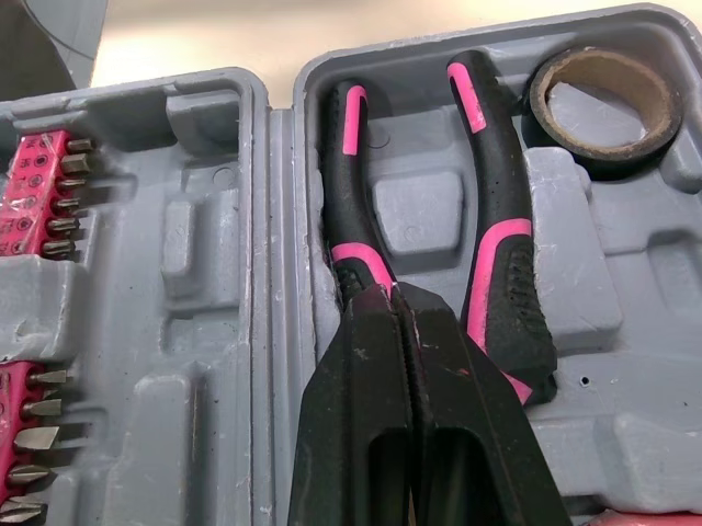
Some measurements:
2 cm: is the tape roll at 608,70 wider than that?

Yes.

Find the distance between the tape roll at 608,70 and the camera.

I'd estimate 124 mm.

